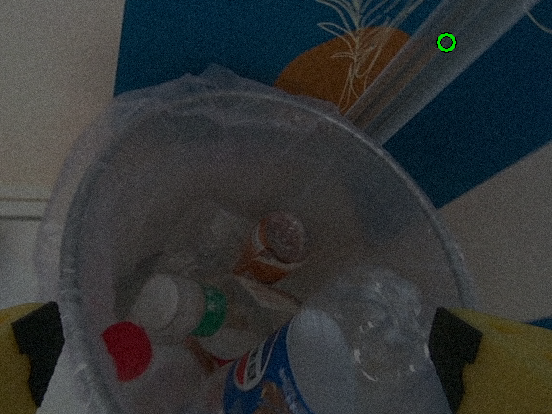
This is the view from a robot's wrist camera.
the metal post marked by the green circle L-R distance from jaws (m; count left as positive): -0.176
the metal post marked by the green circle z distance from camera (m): 0.330
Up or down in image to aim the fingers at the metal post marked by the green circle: up
